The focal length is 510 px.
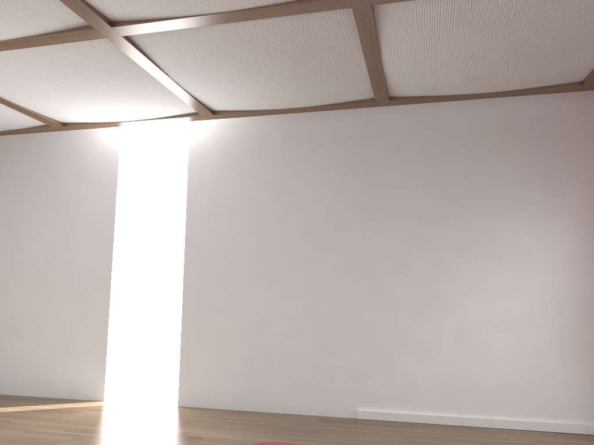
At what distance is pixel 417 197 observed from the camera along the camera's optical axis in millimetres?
4062

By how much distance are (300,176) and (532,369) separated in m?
2.29

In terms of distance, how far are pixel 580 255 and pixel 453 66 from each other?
172cm

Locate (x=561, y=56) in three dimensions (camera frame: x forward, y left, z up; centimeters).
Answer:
(303, -156, 98)

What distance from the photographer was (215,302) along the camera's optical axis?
14.2 ft

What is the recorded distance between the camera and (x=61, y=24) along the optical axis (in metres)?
2.81

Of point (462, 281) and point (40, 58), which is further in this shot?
point (462, 281)

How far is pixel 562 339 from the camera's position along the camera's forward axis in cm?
367

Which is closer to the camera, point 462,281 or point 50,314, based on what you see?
point 462,281

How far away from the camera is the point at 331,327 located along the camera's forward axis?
408 centimetres

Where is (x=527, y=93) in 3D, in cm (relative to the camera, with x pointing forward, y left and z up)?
(364, -163, 91)

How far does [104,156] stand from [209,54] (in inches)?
86.5

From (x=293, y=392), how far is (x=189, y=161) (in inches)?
85.6

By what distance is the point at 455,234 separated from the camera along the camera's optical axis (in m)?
3.95

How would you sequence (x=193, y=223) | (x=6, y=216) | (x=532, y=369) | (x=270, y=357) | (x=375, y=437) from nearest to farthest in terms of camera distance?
(x=375, y=437) → (x=532, y=369) → (x=270, y=357) → (x=193, y=223) → (x=6, y=216)

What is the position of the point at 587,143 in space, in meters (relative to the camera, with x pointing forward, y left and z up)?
(3.82, -2.15, 0.59)

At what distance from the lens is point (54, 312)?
4700 millimetres

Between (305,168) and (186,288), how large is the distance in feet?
4.74

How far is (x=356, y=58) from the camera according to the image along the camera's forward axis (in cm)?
313

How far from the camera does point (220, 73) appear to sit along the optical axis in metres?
3.30

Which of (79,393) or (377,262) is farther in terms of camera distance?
(79,393)

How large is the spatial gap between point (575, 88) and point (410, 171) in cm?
127

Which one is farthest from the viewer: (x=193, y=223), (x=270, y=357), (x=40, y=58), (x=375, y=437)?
(x=193, y=223)
